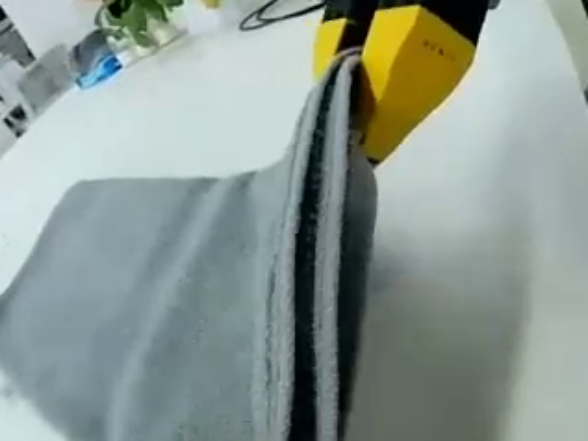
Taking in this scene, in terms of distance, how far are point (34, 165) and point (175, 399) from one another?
616 mm

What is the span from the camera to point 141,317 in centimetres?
19.1

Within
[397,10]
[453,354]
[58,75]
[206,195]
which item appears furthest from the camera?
[58,75]

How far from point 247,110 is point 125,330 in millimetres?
230

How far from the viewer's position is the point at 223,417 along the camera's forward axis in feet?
0.451

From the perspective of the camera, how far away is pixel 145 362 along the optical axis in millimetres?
168

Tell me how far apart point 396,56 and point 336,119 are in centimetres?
2.5

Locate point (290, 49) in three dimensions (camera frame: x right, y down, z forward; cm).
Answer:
(-0.6, -20.2, 43.2)

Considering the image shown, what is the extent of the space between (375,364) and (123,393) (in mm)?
117

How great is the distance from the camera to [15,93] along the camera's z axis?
82.90 inches

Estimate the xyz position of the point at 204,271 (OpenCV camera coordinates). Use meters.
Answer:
(-0.046, 0.026, 0.197)

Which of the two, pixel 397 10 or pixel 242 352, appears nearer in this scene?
pixel 397 10

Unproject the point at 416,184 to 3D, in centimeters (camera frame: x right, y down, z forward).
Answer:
(6.7, -2.1, 21.0)

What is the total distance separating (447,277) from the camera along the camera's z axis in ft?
0.540

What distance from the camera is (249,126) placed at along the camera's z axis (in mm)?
325

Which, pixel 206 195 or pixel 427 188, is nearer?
pixel 427 188

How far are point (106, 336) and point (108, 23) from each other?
2.324 ft

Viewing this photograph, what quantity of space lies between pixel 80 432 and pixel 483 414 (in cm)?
18.3

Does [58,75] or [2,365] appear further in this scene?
[58,75]

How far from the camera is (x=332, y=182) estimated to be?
94mm

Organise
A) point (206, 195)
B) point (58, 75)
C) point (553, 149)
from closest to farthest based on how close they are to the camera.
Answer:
point (553, 149), point (206, 195), point (58, 75)

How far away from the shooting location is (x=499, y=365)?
12.9cm

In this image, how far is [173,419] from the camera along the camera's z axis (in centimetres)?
14.4
